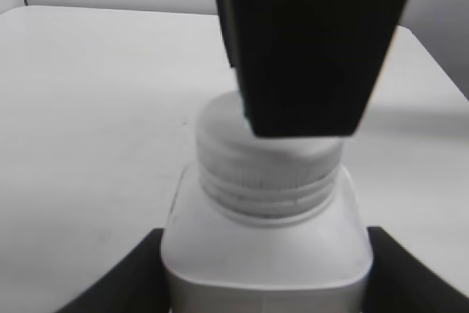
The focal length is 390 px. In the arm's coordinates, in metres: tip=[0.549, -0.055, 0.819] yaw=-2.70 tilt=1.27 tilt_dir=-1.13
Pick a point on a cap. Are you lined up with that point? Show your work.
Cap: at (265, 163)
Where the gripper would land, going straight down: (266, 258)
Gap right in the image: about -0.001 m
Gap up in the image: about -0.006 m (as if seen from straight overhead; perspective puts the point's pixel above the landing spot)
Image right, in the arm's axes = (cos(yaw), sin(yaw)) = (cos(-2.70), sin(-2.70)) = (-0.904, -0.427)
Image up, in the arm's axes = (-sin(yaw), cos(yaw)) = (0.427, -0.904)
Move = gap right * image right + gap up * image up = -0.001 * (-0.904, -0.427) + (-0.006) * (0.427, -0.904) = (-0.002, 0.006) m
Goal = tip + move = (0.549, -0.055) + (-0.002, 0.006) = (0.547, -0.049) m
Length of the move = sqrt((-0.002)^2 + 0.006^2) = 0.006 m
Lined up (within 0.02 m)? 0.006 < 0.02, so yes
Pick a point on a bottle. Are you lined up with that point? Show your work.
Bottle: at (265, 267)
Where the gripper would land, going straight down: (266, 258)
Gap right in the image: about -0.001 m
Gap up in the image: about -0.017 m
Image right, in the arm's axes = (cos(yaw), sin(yaw)) = (cos(-2.70), sin(-2.70)) = (-0.904, -0.427)
Image up, in the arm's axes = (-sin(yaw), cos(yaw)) = (0.427, -0.904)
Move = gap right * image right + gap up * image up = -0.001 * (-0.904, -0.427) + (-0.017) * (0.427, -0.904) = (-0.006, 0.016) m
Goal = tip + move = (0.549, -0.055) + (-0.006, 0.016) = (0.543, -0.039) m
Length of the move = sqrt((-0.006)^2 + 0.016^2) = 0.017 m
Lined up (within 0.02 m)? 0.017 < 0.02, so yes
